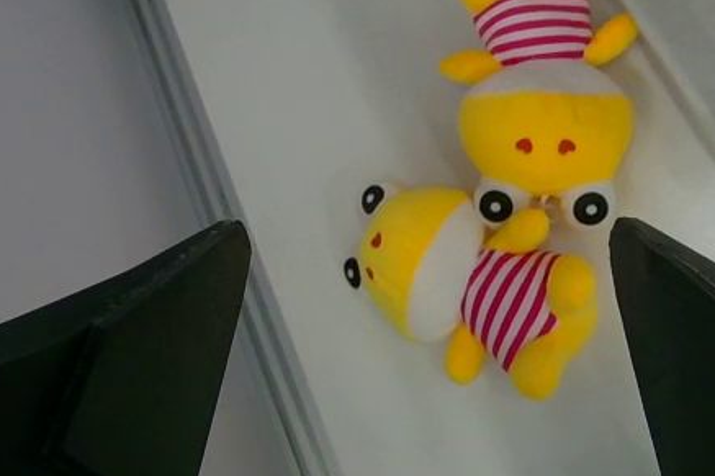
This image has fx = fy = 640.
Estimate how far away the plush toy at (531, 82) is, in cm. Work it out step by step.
Physical size ≈ 11.3 cm
Opposite edges: (456, 81), (614, 84)
Size in the image = √((614 - 456)² + (84 - 81)²) = 158 px
Distance from the camera = focal length × physical size / size in the image = 640 × 11.3 / 158 = 45.8 cm
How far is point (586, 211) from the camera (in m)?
0.441
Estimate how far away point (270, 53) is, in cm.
61.6
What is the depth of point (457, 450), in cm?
49.1
